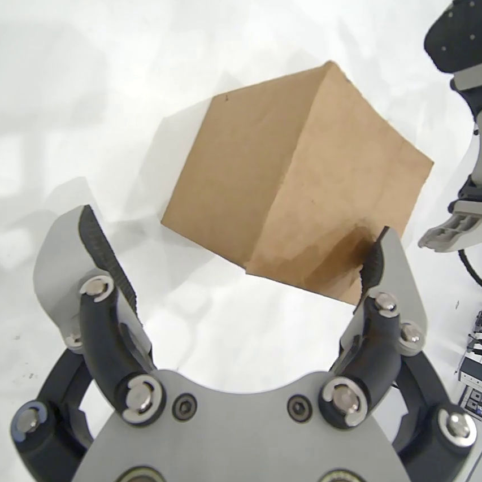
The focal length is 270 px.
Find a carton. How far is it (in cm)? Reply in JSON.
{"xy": [296, 179], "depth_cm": 9.4}
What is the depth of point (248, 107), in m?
0.120
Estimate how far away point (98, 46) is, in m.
0.116
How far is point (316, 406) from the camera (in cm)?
5.6
